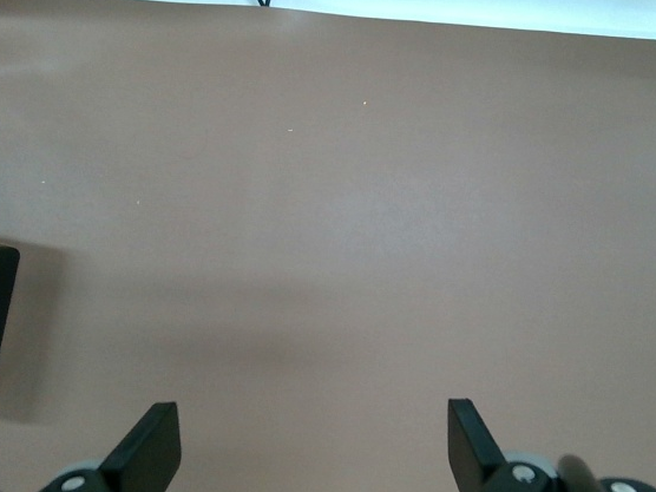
- what is distance of the surface at column 543, row 381 to the camera
In inches, please.
- 26 inches or so.
- How far is the surface at column 98, row 254 from where the picture was taken? In inches, please.
- Approximately 26 inches.
- distance from the surface at column 64, row 117 to the surface at column 420, row 261? In inches, please.
- That's roughly 22 inches.
- Along the viewing direction, how far away is the surface at column 563, row 216? In inches, please.
- Looks like 26 inches.
- How distant is the surface at column 543, row 381 from the surface at column 312, row 202? In inches, please.
- 17 inches
- Range to the surface at column 312, row 202? In inches, please.
- The camera is 26 inches from the surface at column 312, row 202.
- Not the pixel distance, the real one: how far is the surface at column 98, row 254 from the surface at column 563, row 216? In inches, please.
- Straight line: 26 inches.
